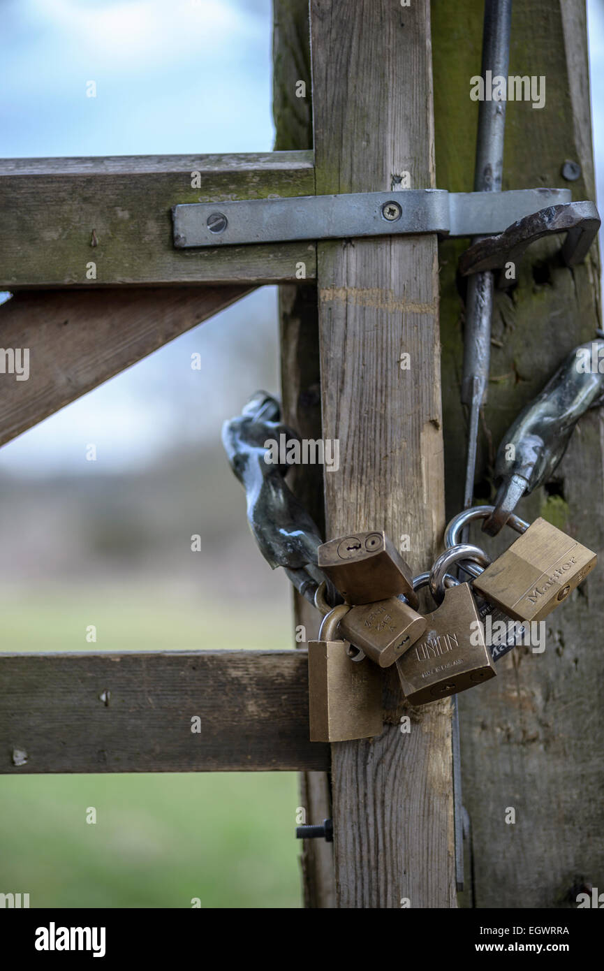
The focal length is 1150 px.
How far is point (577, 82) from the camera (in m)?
0.768
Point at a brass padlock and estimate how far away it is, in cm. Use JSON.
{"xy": [531, 566], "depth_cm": 65.2}
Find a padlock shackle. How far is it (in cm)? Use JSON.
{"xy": [477, 515], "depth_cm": 69.1}
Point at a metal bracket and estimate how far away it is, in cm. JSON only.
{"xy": [358, 214], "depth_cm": 68.9}
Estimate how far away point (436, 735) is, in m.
0.687
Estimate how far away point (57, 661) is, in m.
0.726
